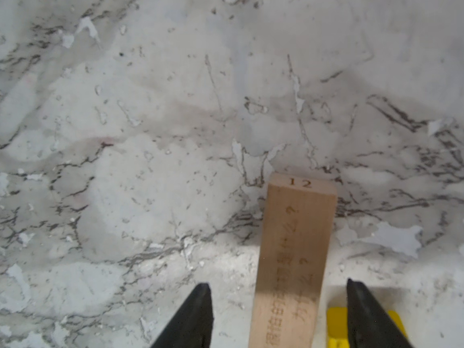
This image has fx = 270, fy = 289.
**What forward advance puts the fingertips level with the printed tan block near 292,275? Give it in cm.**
0.7

